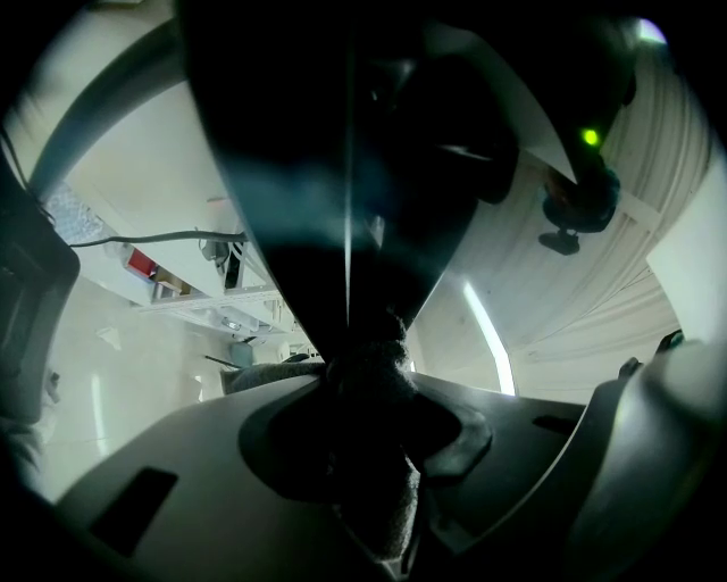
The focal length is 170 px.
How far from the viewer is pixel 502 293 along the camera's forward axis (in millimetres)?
1793

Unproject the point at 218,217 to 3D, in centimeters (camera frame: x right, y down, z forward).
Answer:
(-53.9, -27.3, 50.2)

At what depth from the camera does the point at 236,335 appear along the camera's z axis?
1.439m

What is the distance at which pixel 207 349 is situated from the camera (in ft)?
3.344

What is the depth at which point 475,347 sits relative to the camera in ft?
7.569

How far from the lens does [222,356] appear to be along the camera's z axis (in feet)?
3.864

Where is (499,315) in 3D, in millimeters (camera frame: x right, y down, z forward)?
(1730, 314, 1851)

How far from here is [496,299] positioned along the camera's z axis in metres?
1.881

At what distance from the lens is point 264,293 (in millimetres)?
591

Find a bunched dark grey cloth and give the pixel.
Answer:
(385,501)

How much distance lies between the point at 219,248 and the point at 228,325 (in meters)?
0.530

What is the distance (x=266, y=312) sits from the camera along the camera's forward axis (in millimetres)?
946
